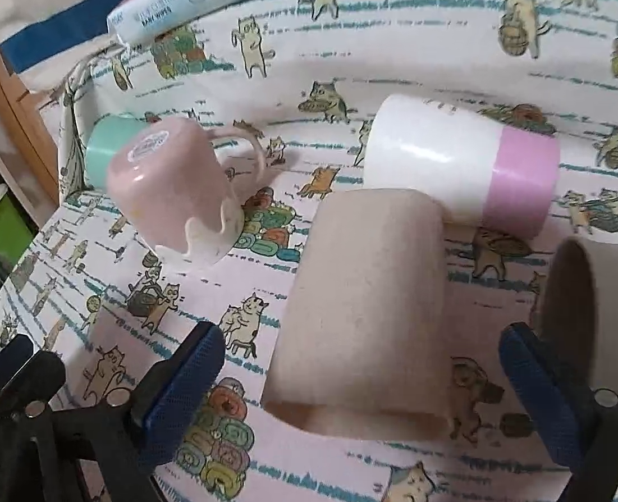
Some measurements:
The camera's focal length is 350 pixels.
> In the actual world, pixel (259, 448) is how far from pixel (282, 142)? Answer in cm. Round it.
Roughly 25 cm.
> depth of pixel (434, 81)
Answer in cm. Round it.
Roughly 20 cm.
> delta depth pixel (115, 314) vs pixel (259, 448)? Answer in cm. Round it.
Roughly 9 cm.
